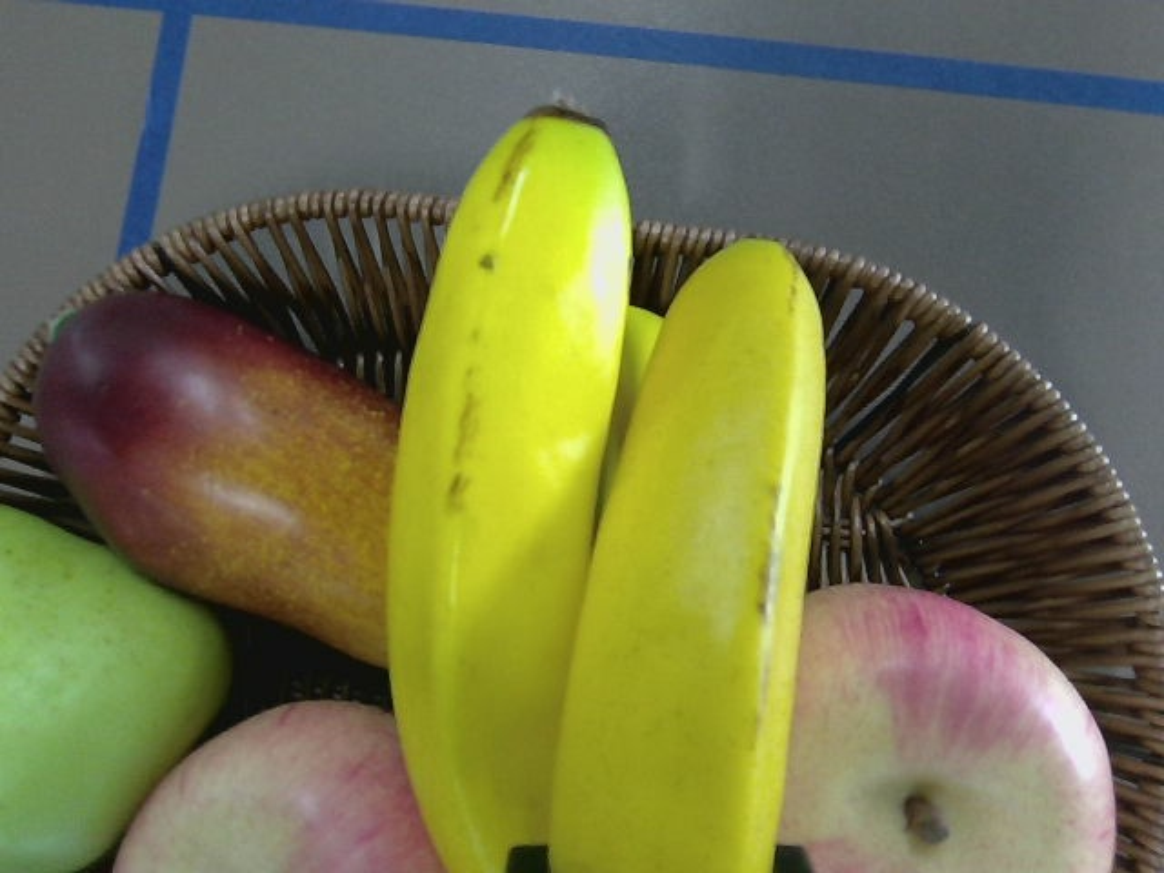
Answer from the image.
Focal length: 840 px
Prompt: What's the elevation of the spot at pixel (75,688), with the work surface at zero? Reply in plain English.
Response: Measured up from the work surface, the spot at pixel (75,688) is at 3.1in.

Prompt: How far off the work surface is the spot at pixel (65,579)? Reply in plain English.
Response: The spot at pixel (65,579) is 2.6in above the work surface.

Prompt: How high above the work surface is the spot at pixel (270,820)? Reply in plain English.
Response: Relative to the work surface, the height of the spot at pixel (270,820) is 3.2in.

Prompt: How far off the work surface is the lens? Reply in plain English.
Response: The lens's height over the work surface is 9.9in.

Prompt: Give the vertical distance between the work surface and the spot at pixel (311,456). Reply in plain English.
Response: Relative to the work surface, the height of the spot at pixel (311,456) is 2.6in.

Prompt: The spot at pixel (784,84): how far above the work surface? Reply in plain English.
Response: The spot at pixel (784,84) is 0.0in above the work surface.

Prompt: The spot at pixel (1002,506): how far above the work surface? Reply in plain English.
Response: Relative to the work surface, the height of the spot at pixel (1002,506) is 1.1in.

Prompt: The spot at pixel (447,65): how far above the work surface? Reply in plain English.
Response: The spot at pixel (447,65) is 0.0in above the work surface.

